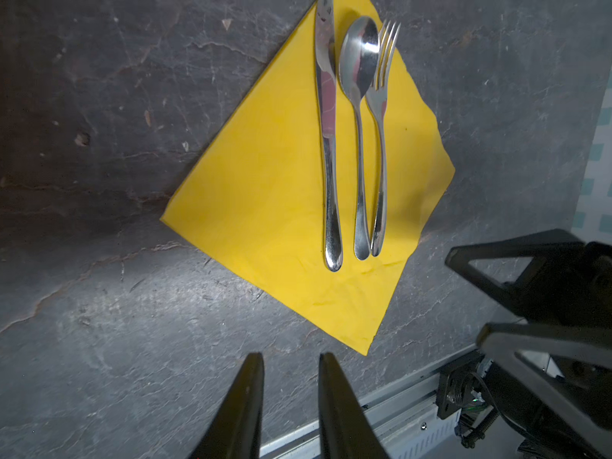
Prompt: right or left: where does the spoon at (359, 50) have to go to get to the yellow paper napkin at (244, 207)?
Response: Left

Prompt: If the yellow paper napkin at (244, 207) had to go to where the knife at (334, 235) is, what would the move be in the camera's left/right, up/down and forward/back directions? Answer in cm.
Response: Right by 6 cm, down by 2 cm, forward by 4 cm

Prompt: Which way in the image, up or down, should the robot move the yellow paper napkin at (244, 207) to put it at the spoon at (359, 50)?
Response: Up

